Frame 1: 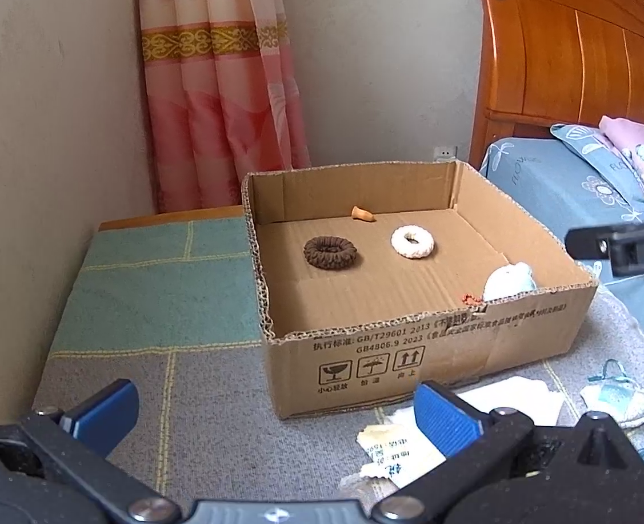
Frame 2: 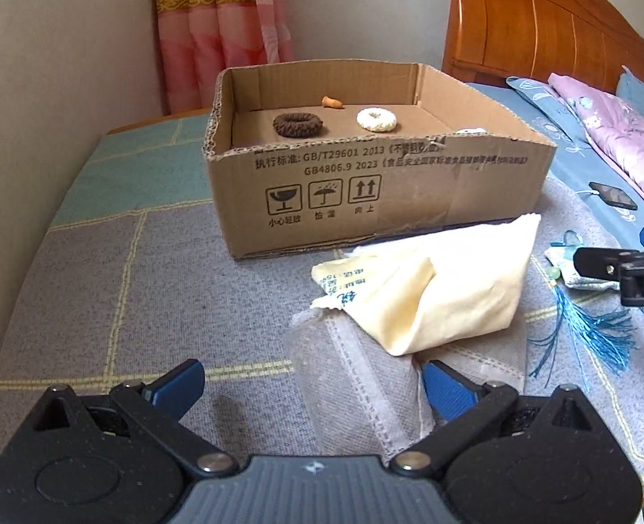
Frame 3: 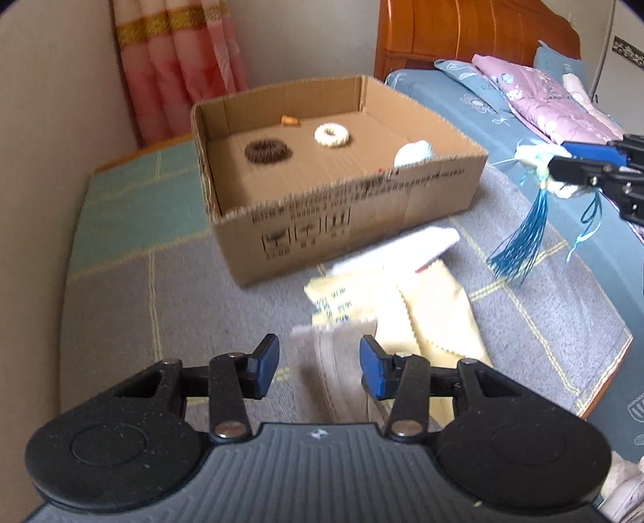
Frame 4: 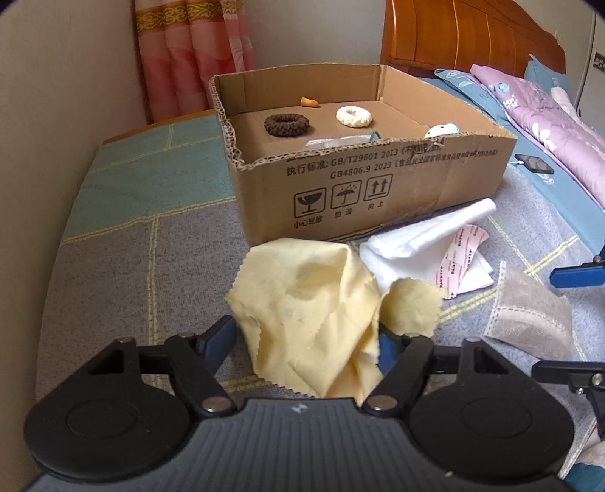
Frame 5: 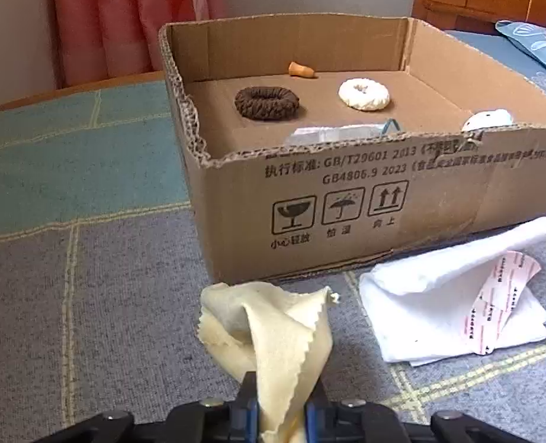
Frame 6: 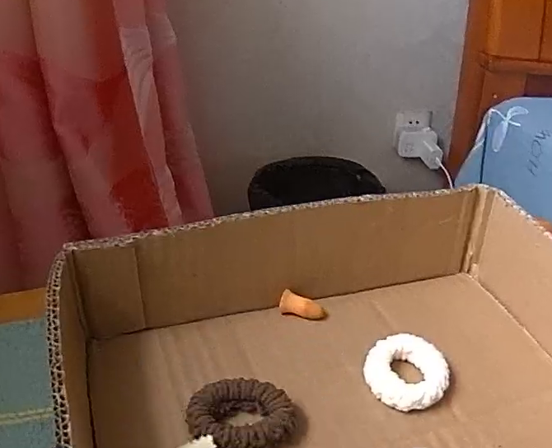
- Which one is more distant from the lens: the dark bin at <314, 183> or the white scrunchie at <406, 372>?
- The dark bin
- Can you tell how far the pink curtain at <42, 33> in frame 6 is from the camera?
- 63.7 centimetres
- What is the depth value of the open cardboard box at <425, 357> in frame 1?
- 26.3 centimetres
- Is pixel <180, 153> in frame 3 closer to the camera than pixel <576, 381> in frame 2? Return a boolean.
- False
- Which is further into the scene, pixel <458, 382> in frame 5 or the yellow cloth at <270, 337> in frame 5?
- Pixel <458, 382> in frame 5
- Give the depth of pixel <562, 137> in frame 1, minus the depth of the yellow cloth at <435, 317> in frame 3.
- 92.5 centimetres
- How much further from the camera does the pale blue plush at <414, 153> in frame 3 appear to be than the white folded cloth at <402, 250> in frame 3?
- 4.4 centimetres
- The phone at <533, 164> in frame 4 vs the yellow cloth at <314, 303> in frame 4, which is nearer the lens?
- The yellow cloth
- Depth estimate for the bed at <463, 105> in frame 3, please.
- 79.3 centimetres
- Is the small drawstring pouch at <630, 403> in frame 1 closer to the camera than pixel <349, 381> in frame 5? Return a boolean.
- False
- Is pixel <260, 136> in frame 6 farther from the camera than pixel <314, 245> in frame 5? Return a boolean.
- True
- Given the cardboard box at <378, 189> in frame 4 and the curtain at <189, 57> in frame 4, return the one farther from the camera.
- The curtain
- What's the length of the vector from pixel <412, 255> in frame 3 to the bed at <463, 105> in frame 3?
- 88.4 centimetres
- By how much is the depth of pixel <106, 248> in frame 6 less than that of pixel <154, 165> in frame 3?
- 5.8 centimetres
